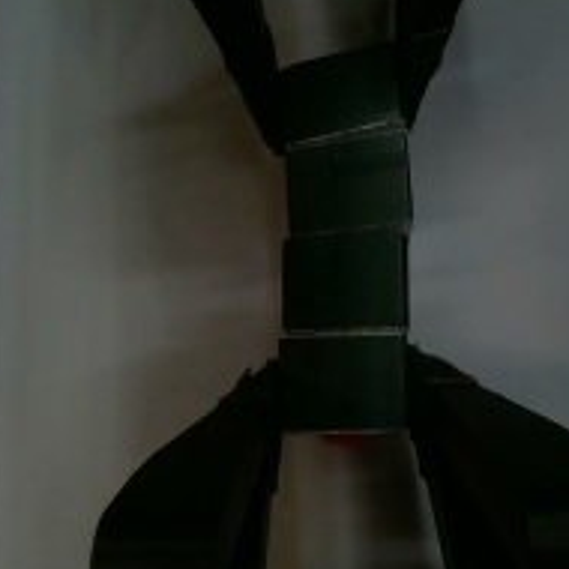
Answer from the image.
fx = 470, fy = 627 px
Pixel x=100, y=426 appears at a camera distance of 168 millimetres.
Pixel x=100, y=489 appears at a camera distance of 163 millimetres.
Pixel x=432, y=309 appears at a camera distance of 151 millimetres.
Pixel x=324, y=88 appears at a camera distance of 131 millimetres.
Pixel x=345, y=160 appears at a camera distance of 126 millimetres.
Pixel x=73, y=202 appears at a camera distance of 191 millimetres.
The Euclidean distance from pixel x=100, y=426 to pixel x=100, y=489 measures 16 millimetres.
